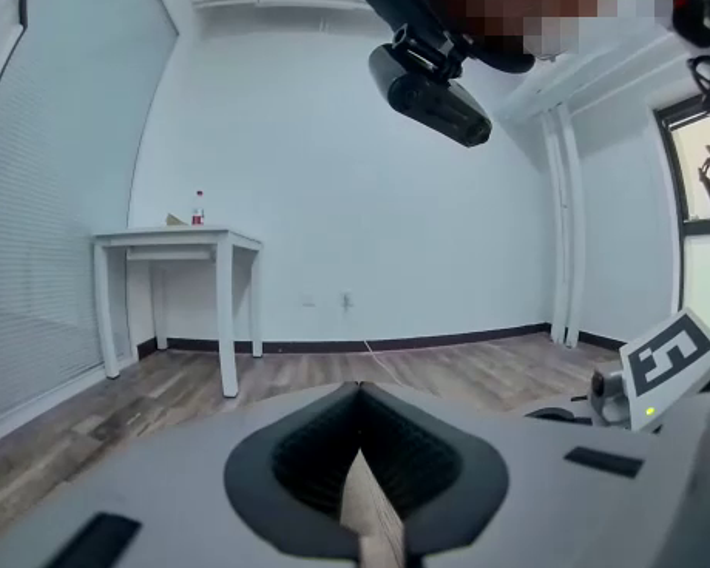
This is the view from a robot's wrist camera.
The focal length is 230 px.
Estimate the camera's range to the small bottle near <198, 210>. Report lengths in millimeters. 1036 millimeters
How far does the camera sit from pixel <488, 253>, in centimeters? 168.1 centimeters
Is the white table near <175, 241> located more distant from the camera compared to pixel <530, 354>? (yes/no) No
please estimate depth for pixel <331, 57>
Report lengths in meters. 1.354 meters
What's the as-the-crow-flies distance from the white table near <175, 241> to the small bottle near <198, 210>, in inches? 10.7 inches
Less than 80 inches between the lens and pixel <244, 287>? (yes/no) Yes
